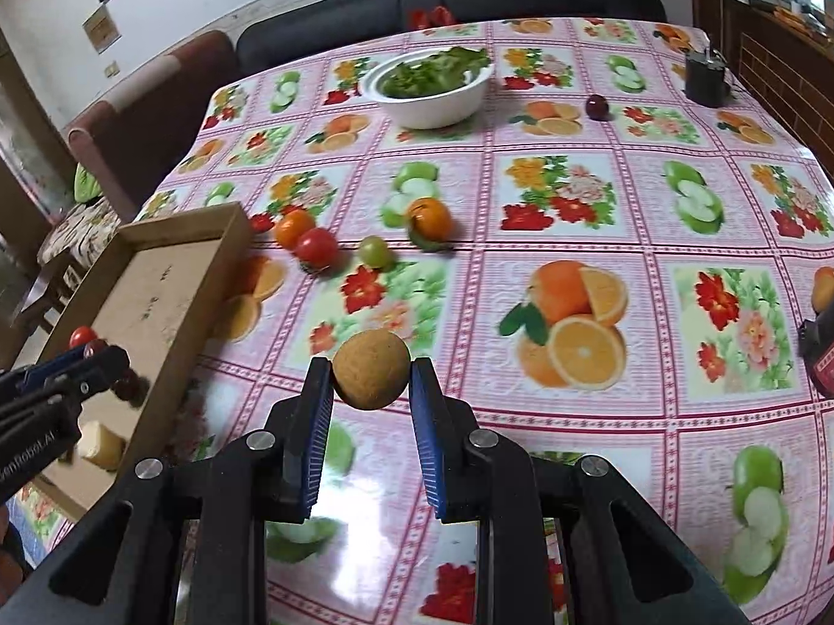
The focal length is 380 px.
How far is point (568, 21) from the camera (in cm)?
40.6
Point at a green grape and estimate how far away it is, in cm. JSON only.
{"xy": [374, 250], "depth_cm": 26.2}
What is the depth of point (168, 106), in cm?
132.7
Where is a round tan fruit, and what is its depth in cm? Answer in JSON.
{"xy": [371, 368], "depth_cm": 11.3}
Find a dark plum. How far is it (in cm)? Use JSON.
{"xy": [598, 107], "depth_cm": 30.1}
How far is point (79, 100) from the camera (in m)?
2.103
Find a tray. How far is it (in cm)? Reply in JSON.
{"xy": [163, 292], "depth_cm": 32.6}
